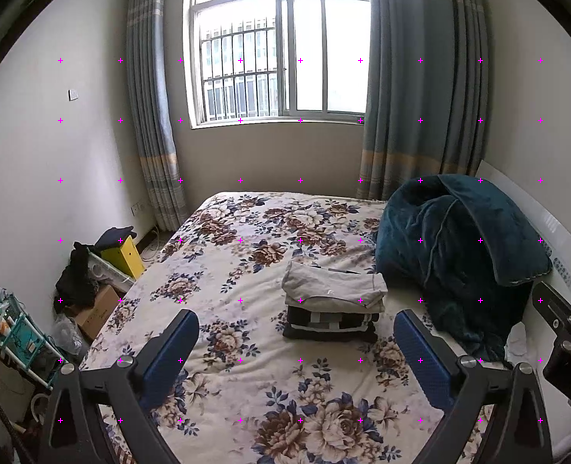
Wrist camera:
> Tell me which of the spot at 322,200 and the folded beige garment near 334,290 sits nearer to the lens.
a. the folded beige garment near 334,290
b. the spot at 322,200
a.
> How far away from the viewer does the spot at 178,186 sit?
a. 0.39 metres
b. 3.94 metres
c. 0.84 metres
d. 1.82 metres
d.
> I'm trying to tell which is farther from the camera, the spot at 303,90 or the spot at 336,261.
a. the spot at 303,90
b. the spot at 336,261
a.
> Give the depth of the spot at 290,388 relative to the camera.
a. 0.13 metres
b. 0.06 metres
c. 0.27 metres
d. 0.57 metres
d.
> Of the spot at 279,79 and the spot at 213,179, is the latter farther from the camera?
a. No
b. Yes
b.
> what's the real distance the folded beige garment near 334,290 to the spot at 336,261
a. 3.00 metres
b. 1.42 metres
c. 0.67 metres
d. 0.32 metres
d.
